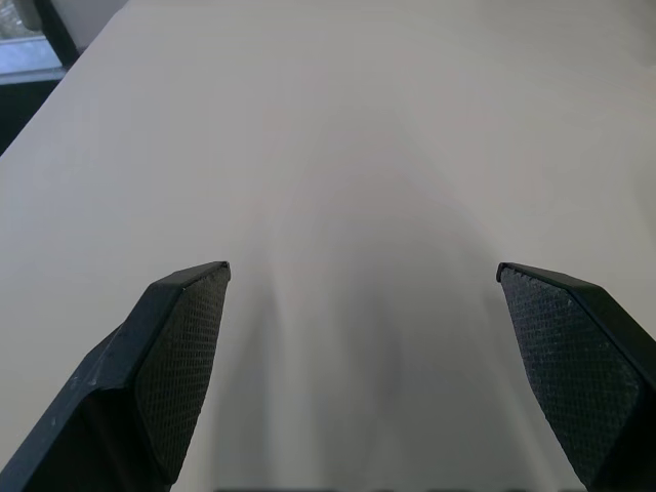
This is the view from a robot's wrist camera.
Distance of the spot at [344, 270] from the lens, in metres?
0.139 m

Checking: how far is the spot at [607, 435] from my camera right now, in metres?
0.062 m

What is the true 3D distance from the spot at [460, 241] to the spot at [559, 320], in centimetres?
6.7 cm

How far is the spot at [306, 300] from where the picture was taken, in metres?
0.132 m

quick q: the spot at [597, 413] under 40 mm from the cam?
no

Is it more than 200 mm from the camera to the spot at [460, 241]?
no

